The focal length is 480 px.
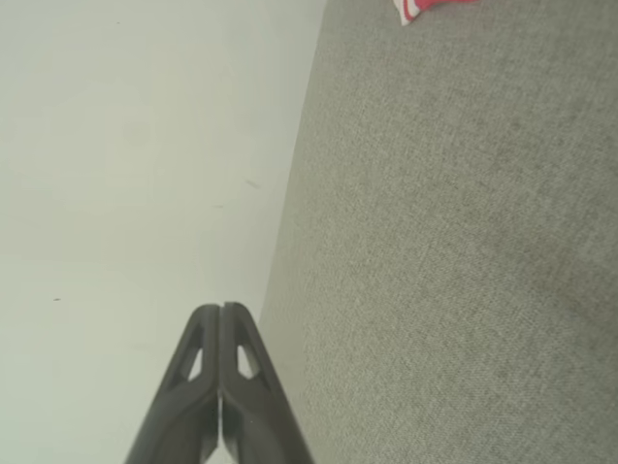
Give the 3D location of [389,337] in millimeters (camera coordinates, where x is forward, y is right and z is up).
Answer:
(242, 40, -53)

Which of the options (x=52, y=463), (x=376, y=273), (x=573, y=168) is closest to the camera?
(x=573, y=168)

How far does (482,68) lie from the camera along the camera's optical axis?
0.692 feet

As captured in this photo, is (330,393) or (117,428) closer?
(330,393)

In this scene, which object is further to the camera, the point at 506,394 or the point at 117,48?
the point at 117,48

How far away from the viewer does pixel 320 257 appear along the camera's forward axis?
1.153 feet

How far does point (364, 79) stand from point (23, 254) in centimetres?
47.9

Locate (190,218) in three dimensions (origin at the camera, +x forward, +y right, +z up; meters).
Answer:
(0.614, -0.153, 0.018)

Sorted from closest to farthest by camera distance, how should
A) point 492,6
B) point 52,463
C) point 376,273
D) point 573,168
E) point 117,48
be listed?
point 573,168 < point 492,6 < point 376,273 < point 117,48 < point 52,463

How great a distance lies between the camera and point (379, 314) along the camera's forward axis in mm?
253

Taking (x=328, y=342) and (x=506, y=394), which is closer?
(x=506, y=394)

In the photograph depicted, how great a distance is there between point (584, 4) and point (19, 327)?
0.670 meters

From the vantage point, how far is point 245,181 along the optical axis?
61.3 cm

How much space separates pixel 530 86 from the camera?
0.608 ft

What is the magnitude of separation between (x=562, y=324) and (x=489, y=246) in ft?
0.138

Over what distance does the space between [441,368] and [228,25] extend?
467 mm

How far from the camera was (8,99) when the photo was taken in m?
0.514

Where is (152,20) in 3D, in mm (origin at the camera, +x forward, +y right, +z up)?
(530, -168, 225)

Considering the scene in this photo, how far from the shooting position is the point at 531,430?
15.9 cm

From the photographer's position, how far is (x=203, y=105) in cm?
57.2

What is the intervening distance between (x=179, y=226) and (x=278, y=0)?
27.8cm

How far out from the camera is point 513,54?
0.196 m

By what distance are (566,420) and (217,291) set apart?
543 mm
